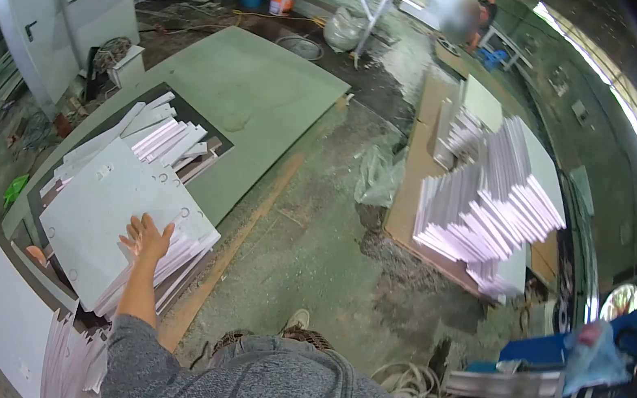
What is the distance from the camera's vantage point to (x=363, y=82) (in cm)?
208.2

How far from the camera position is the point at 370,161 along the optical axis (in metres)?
1.661

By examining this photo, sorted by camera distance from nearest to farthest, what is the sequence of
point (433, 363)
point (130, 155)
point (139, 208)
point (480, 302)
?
point (139, 208) → point (130, 155) → point (433, 363) → point (480, 302)

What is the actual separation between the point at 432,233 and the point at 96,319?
1.483 m

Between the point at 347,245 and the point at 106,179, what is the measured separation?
1.184 metres

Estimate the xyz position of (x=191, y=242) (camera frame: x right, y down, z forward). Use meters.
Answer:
(-0.355, 0.120, 0.634)

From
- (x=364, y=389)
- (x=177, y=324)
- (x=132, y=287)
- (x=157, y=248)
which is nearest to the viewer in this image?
(x=364, y=389)

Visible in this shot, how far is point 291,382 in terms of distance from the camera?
198 mm

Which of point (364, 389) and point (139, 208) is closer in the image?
point (364, 389)

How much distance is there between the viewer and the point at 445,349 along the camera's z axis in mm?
1079

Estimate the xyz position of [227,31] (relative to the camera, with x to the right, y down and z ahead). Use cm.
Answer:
(-59.6, -118.3, 138.3)

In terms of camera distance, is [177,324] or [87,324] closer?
[87,324]

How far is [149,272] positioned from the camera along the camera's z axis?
0.358 meters

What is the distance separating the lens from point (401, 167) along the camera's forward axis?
1511 mm

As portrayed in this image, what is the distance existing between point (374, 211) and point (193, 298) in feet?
3.722

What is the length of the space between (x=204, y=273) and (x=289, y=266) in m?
0.427

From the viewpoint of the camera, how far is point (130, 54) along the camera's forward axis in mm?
1128

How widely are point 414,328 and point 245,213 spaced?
1138 mm

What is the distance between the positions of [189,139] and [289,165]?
2.056 feet

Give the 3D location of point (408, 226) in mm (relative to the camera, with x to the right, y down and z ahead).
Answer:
(501, 147, 1329)

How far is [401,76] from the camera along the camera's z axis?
2.296 meters

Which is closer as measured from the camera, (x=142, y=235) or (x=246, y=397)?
(x=246, y=397)

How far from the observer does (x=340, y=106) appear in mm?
1745
